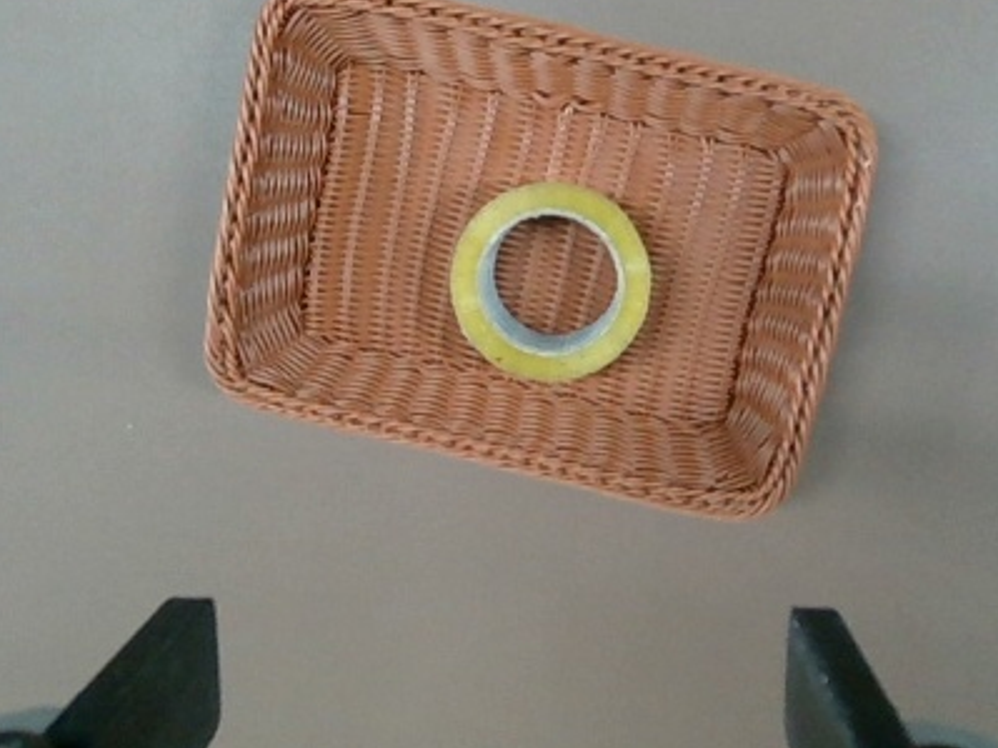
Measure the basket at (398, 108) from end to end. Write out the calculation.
True size ≈ 34.4 cm
Edge pixels: (232, 176), (838, 319)
Size in the image = √((838 − 232)² + (319 − 176)²) = 623 px
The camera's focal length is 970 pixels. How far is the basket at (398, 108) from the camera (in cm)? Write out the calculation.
Depth = focal length × true size / size in the image = 970 × 34.4 / 623 = 53.6 cm
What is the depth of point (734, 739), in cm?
62.7
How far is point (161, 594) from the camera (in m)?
0.63
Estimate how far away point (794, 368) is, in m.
0.55
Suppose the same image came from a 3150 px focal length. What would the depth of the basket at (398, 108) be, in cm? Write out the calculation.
Depth = focal length × true size / size in the image = 3150 × 34.4 / 623 = 173.9 cm
